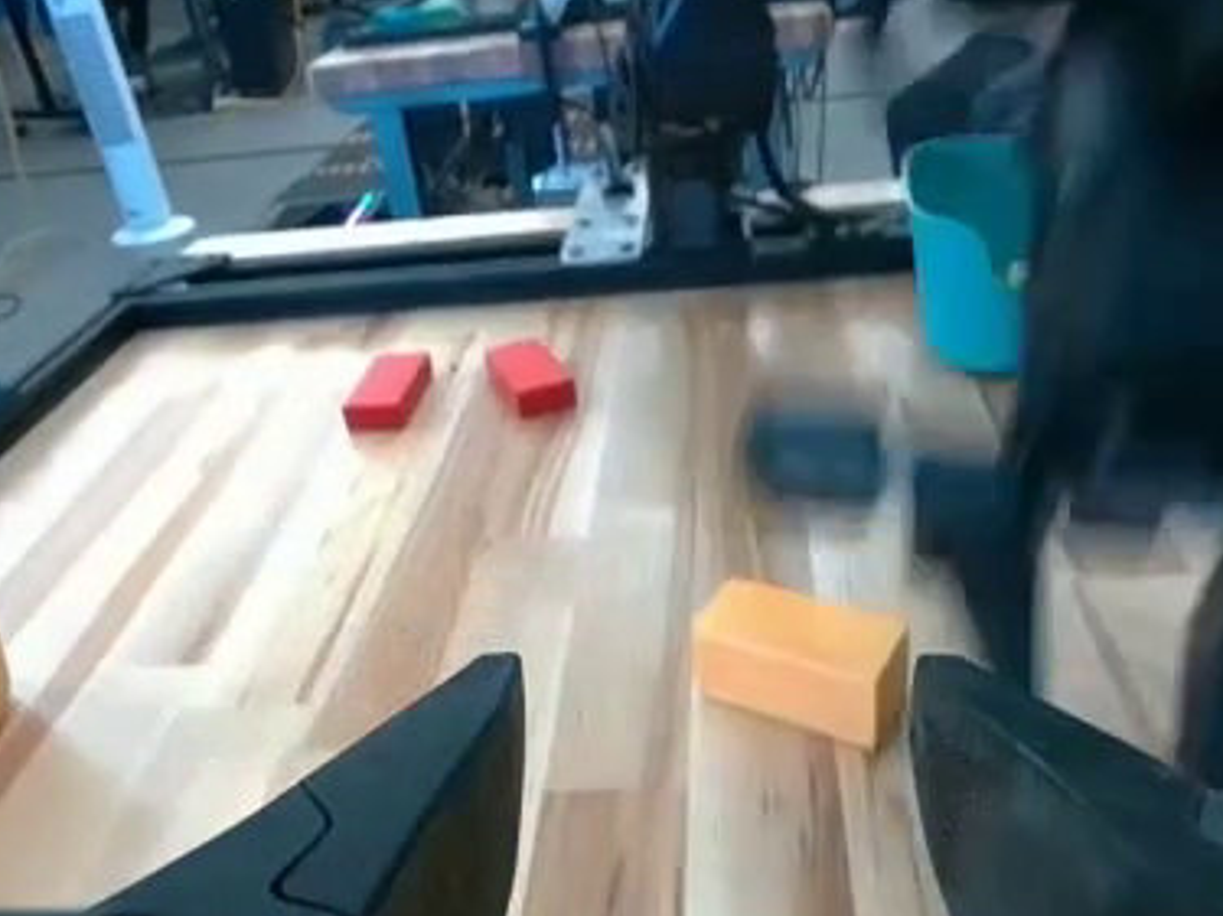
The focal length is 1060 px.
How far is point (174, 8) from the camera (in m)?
4.931
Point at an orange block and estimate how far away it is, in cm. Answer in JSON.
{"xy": [800, 660], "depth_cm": 31.1}
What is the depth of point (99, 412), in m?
0.577
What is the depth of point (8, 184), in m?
4.332
